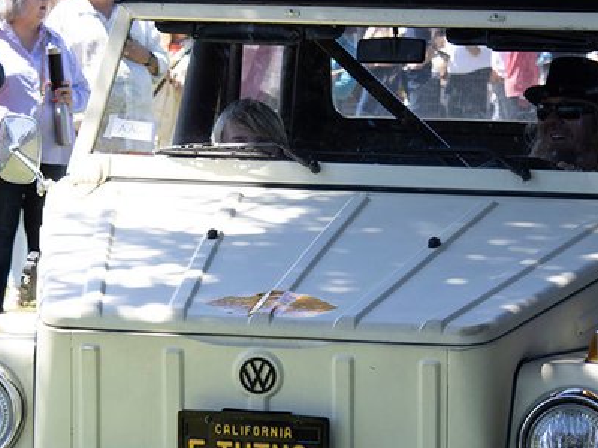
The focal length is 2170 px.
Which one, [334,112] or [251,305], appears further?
[334,112]

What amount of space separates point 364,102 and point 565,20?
747mm

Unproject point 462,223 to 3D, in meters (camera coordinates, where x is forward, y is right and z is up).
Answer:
(6.45, 0.49, 0.00)

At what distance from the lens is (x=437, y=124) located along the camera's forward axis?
23.5 feet

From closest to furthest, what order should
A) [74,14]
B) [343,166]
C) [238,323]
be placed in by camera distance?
[238,323]
[343,166]
[74,14]

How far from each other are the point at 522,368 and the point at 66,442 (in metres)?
1.23

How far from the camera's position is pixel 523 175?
6.73 meters

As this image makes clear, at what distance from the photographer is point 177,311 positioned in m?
5.70

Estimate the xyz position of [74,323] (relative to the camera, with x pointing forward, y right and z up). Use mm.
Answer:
(5773, -601, -265)

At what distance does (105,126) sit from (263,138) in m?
0.54

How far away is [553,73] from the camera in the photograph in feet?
23.2

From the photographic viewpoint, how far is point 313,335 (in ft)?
18.4

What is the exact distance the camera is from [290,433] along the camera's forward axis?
5593 millimetres

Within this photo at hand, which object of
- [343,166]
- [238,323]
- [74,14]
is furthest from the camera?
[74,14]

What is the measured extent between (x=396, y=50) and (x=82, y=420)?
6.43 ft

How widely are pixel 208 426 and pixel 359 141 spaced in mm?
1699

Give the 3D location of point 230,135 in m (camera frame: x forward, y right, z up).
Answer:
(7.21, -0.23, 0.29)

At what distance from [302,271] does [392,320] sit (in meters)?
0.49

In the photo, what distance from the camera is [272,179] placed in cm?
687

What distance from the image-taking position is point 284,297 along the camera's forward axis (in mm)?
5798

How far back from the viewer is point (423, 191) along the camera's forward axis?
6.73m

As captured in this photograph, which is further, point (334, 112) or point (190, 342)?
point (334, 112)
